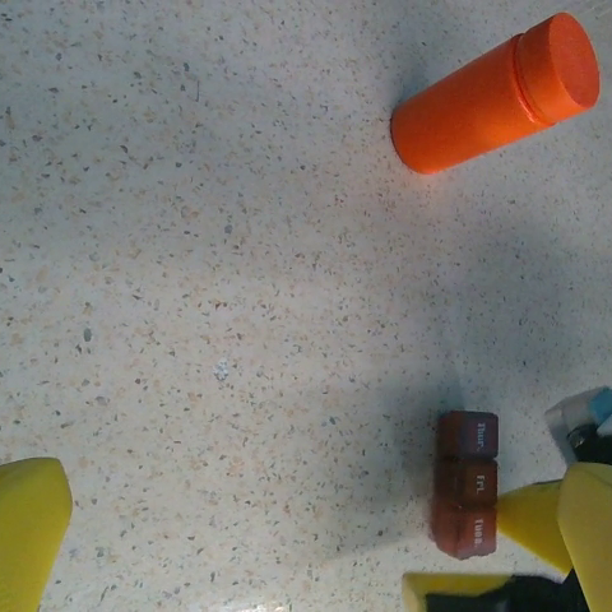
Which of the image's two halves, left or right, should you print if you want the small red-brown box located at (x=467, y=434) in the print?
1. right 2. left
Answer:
1
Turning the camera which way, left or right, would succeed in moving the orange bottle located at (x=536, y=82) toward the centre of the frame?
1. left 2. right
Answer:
2
